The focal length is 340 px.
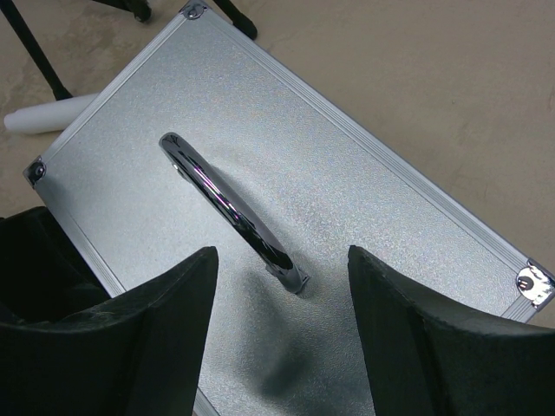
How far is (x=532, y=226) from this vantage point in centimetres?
28.6

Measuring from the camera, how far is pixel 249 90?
183 mm

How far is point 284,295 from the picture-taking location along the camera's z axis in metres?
0.163

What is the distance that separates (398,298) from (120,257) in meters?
0.151

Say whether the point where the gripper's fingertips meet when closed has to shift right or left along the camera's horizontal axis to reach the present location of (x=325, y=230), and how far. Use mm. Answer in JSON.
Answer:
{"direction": "right", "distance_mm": 21}

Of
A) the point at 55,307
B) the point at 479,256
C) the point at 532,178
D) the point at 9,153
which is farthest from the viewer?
the point at 9,153

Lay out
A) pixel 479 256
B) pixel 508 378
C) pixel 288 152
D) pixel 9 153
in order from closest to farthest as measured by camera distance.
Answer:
1. pixel 508 378
2. pixel 479 256
3. pixel 288 152
4. pixel 9 153

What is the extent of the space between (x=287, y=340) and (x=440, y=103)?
276 millimetres

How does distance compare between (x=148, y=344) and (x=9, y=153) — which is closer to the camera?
(x=148, y=344)

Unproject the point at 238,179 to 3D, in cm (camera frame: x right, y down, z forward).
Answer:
(-2.3, -1.7, 17.5)

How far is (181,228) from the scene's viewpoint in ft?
0.586

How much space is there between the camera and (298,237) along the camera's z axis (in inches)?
6.58

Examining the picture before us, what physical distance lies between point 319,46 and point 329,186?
25.8 centimetres

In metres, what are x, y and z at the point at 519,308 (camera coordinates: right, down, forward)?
(0.097, 0.039, 0.139)

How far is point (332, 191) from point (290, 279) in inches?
1.94

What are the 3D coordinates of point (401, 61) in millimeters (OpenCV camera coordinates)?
(118, -154, 341)

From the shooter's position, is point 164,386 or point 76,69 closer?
point 164,386

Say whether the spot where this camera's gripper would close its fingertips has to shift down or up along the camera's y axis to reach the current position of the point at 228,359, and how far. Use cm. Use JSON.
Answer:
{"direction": "down", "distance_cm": 5.1}

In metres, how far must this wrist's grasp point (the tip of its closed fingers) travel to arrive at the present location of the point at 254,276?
0.026

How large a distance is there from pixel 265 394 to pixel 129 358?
103 millimetres

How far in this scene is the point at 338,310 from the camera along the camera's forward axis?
0.156 meters

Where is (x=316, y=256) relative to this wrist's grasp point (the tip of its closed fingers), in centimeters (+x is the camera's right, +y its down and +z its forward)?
(1.7, 0.3, 1.4)

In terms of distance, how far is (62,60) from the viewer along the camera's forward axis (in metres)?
0.443

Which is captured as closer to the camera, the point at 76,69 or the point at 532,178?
the point at 532,178

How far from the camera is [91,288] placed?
0.210 metres

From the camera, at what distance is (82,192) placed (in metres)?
0.194

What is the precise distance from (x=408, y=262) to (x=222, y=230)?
0.090m
